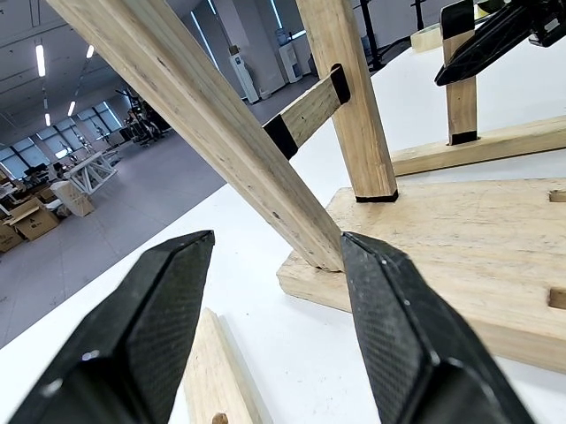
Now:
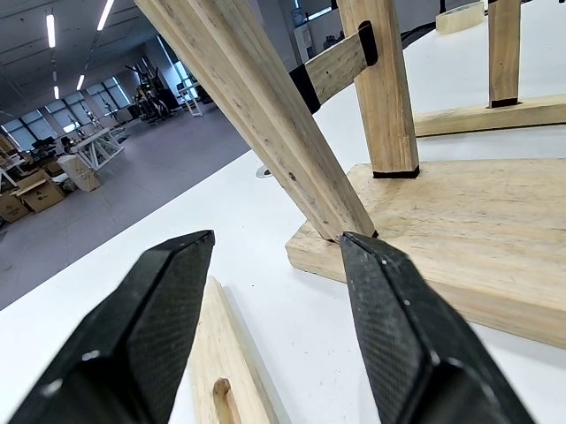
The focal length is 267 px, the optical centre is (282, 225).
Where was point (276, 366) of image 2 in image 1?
[271, 396]
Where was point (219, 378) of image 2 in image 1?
[217, 413]
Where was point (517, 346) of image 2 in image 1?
hidden
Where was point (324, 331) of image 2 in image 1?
[316, 358]
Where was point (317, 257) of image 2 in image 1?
[307, 284]
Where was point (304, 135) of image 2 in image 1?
[283, 182]
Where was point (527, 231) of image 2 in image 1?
[496, 254]
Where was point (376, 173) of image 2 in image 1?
[358, 198]
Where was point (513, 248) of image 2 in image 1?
[483, 271]
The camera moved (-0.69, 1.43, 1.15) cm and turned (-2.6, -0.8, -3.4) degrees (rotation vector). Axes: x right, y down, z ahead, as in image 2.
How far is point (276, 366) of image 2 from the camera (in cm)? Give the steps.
Match in image 1: (271, 396)
Lens distortion: small
Without the rotation = (271, 396) rotated by (2.6, 0.8, 3.4) degrees = (265, 378)
Shift in y = 378 - 366 = 12 px
Pixels from centre = 378 - 225 = 153 px
Depth = (focal length * move down - pixels from centre * move ahead) / shift = (267 * 1.43 - 153 * 1.15) / 12 = (381.81 - 175.95) / 12 = 205.86 / 12 = 17.2 cm
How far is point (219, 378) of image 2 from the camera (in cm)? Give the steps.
Match in image 1: (217, 413)
Lens distortion: small
Without the rotation = (217, 413) rotated by (2.6, 0.8, 3.4) degrees = (212, 391)
Shift in y = 391 - 378 = 13 px
Pixels from centre = 391 - 225 = 166 px
Depth = (focal length * move down - pixels from centre * move ahead) / shift = (267 * 1.43 - 166 * 1.15) / 13 = (381.81 - 190.9) / 13 = 190.91 / 13 = 14.7 cm
